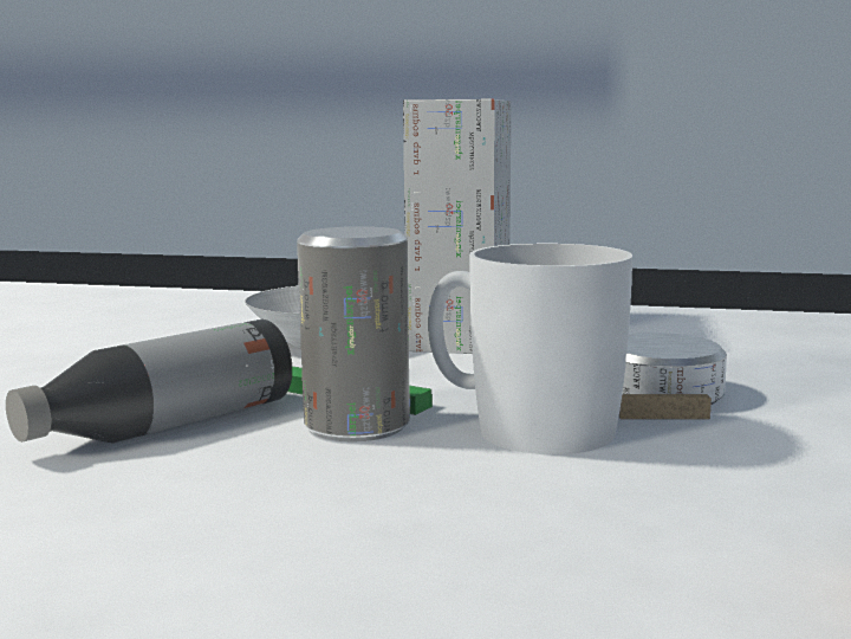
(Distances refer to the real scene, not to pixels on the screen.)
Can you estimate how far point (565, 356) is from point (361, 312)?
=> 119 millimetres
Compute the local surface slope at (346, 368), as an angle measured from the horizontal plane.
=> 90°
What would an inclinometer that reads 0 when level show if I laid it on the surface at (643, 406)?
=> 90°
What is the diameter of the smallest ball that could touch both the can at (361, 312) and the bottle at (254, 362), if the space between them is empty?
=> 26 millimetres
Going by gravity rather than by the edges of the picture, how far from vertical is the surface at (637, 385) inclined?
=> 0°
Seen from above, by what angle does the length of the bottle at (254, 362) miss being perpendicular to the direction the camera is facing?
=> 45°
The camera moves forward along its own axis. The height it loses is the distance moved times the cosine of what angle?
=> 78°
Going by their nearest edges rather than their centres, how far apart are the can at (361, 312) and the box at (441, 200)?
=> 162 millimetres
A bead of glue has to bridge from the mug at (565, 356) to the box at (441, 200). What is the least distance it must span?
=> 148 millimetres
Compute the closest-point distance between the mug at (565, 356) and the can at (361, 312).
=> 16 millimetres
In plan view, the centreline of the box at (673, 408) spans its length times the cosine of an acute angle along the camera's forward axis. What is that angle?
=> 88°
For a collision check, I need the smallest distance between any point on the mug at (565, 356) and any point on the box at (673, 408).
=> 11 millimetres
